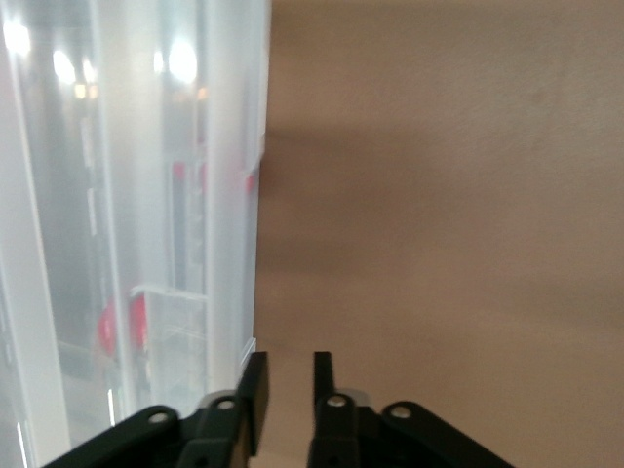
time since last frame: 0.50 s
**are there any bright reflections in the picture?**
yes, there are bright white glints on the see-through plastic near the top left.

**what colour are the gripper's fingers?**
the gripper's fingers are black.

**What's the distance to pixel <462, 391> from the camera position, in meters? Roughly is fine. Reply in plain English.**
It's about 0.32 meters away.

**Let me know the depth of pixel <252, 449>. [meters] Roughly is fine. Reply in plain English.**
Around 0.13 meters.

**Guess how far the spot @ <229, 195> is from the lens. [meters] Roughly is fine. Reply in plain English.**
It's roughly 0.22 meters from the lens.

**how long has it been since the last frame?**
0.50 s

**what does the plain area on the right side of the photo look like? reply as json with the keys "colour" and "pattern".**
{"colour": "brown", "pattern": "plain"}

